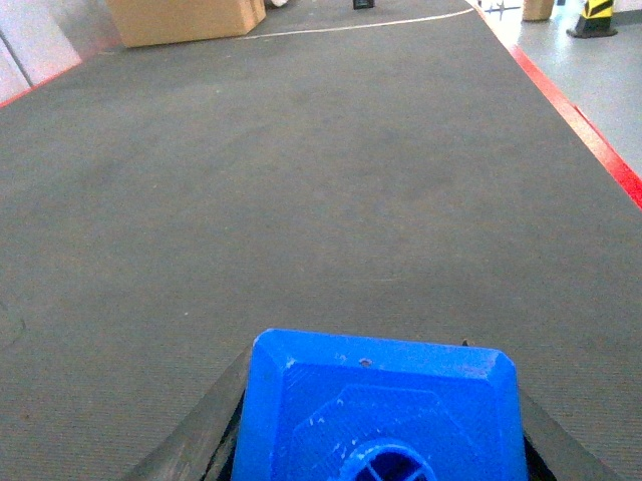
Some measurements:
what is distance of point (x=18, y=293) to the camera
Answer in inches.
I'd say 17.7 in.
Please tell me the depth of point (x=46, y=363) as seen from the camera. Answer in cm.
36.6 cm.
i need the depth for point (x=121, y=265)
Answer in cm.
About 46.6 cm.
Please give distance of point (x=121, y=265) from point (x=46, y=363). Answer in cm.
I get 13.3 cm.
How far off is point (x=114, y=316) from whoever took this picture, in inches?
Maybe 15.8 in.
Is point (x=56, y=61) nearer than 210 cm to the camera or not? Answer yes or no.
Yes
